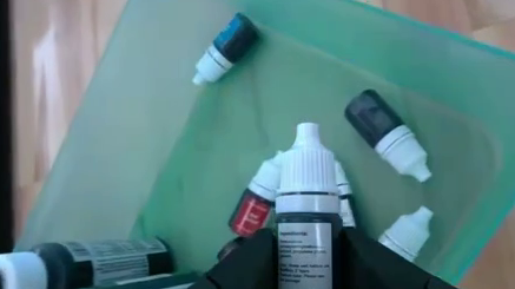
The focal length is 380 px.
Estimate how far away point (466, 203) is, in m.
0.170
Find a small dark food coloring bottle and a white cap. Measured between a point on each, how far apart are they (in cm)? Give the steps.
Small dark food coloring bottle: pixel (231, 45), depth ≈ 21.6 cm
White cap: pixel (404, 237), depth ≈ 16.6 cm
Gap in the image plane ≈ 12.9 cm
Depth gap = 21.6 - 16.6 = 5.0 cm
Total distance = √(gap in the image plane² + depth gap²) = √(12.9² + 5.0²) = 13.8 cm
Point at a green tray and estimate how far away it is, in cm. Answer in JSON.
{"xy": [171, 140], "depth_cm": 24.8}
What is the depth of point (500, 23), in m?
0.171
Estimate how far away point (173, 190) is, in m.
0.247
